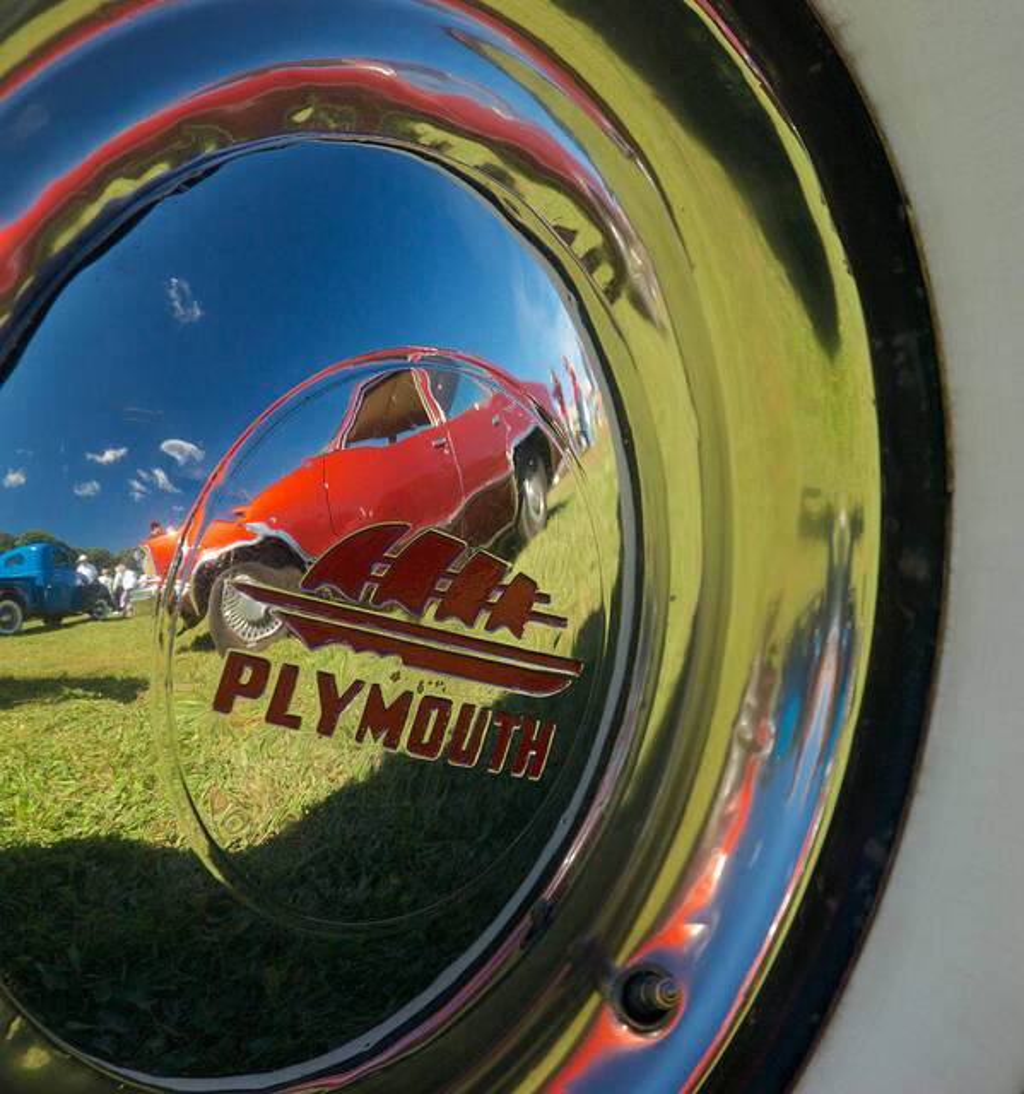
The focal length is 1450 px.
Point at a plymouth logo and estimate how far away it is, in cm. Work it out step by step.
Location: (419, 643)
Endpoints: (235, 585), (573, 677)
Span in the image = √((573 − 235)² + (677 − 585)²) = 350 px
Real span ≈ 11.0 cm
Depth = focal length × real span / span in the image = 1450 × 11.0 / 350 = 45.6 cm
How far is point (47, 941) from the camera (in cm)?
43.3
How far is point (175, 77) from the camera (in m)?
0.417
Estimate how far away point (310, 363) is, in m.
0.435
